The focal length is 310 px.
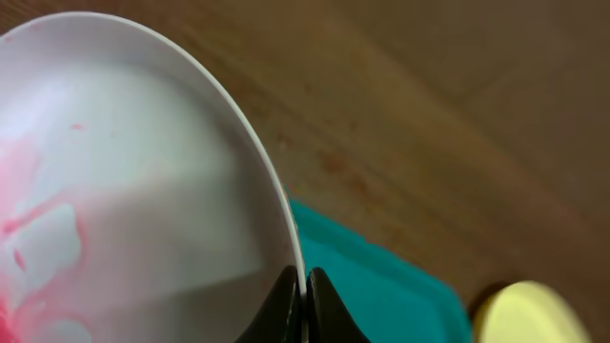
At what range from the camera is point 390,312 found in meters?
0.25

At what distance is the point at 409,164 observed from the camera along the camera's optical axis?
1.024 ft

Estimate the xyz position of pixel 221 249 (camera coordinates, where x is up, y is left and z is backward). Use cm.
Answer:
(-2.8, 2.9, -11.1)

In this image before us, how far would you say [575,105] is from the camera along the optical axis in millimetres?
348

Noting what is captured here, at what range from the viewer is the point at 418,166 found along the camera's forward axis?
1.042 ft

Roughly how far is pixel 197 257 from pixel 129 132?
56mm

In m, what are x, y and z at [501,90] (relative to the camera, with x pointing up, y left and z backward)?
(0.096, -0.239, -0.367)

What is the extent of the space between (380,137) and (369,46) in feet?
0.37

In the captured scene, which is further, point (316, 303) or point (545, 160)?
point (545, 160)

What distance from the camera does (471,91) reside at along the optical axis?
384mm

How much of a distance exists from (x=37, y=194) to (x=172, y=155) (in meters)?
0.07

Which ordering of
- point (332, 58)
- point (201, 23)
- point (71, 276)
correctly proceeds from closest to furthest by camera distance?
point (71, 276), point (201, 23), point (332, 58)

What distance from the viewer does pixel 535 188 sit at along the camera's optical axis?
39.8 cm

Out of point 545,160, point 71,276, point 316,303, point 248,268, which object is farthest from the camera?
point 545,160

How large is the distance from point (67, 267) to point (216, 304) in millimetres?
71

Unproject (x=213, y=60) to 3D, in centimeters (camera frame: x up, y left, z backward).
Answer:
(9.0, 7.3, -25.3)

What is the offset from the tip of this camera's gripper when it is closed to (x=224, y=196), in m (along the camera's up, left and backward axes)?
(0.025, 0.028, -0.017)

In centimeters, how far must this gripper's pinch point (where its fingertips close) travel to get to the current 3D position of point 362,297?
16.6

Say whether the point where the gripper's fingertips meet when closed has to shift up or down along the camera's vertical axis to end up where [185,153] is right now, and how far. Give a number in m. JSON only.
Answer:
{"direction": "up", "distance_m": 0.041}

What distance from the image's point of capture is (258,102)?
0.26 meters

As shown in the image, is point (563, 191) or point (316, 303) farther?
point (563, 191)

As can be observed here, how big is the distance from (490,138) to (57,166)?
1.418 ft

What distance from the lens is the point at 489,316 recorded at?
0.28m

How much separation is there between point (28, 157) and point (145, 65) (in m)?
0.07

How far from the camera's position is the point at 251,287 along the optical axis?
0.11 meters

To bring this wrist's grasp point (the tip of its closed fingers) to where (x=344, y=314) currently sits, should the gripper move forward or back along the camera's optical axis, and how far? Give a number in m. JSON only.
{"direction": "back", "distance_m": 0.031}

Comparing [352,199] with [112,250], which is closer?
[112,250]
